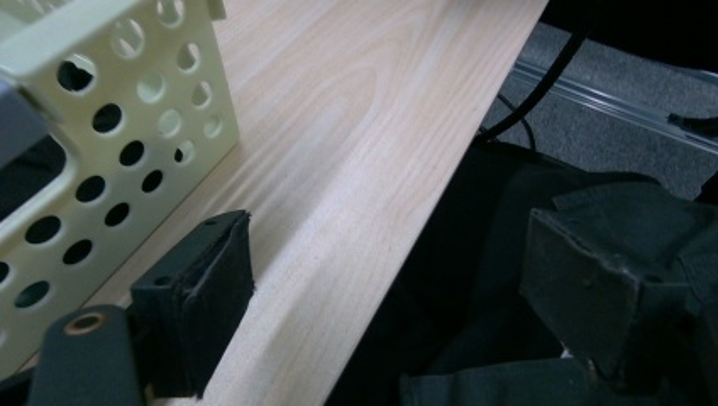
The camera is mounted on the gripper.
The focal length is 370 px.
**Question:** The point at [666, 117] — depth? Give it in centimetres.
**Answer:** 121.4 cm

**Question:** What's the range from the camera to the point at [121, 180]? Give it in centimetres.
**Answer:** 11.1 cm

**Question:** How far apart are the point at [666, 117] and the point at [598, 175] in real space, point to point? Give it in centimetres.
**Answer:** 126.0 cm

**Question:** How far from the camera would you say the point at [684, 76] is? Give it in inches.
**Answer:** 52.3 in

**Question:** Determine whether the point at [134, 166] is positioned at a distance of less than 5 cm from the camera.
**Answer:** no

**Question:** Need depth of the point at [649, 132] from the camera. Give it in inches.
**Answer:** 46.1 in

